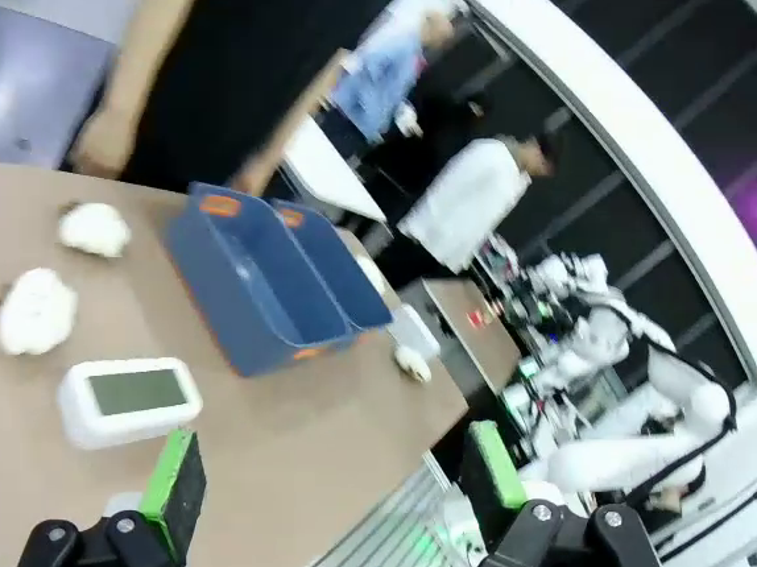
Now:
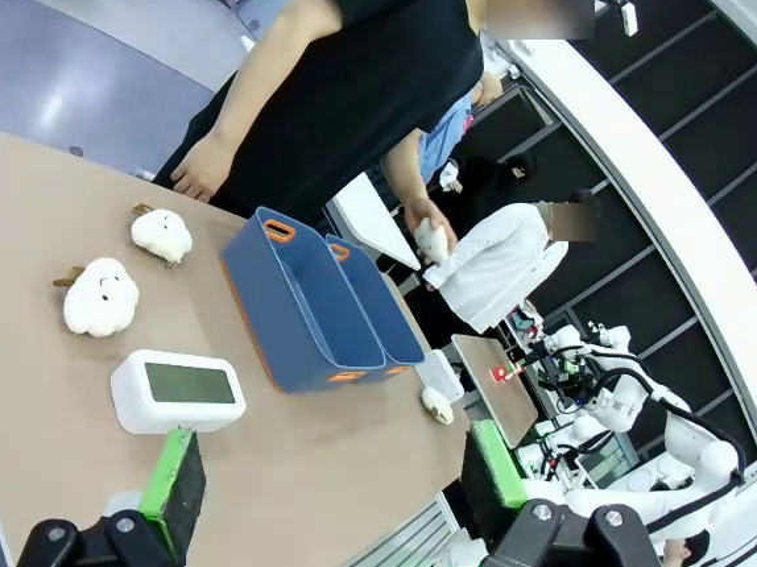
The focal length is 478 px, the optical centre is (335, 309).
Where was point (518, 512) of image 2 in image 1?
on the gripper
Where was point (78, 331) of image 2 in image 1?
[14, 353]
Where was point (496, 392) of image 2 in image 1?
[475, 336]
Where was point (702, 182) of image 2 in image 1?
[665, 104]
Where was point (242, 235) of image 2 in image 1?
[183, 216]
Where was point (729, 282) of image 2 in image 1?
[702, 206]
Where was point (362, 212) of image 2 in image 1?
[315, 169]
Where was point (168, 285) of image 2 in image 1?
[106, 282]
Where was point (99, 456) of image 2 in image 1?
[53, 483]
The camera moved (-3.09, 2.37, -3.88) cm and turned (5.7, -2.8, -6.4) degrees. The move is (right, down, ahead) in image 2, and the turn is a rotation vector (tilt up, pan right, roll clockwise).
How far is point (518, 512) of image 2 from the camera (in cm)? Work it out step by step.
Match in image 1: it moves with the camera, so can't triangulate
Depth ~ 9.6 cm
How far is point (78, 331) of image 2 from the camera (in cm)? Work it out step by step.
Match in image 1: (14, 353)
Lens distortion: too large to triangulate
Depth ~ 40.7 cm
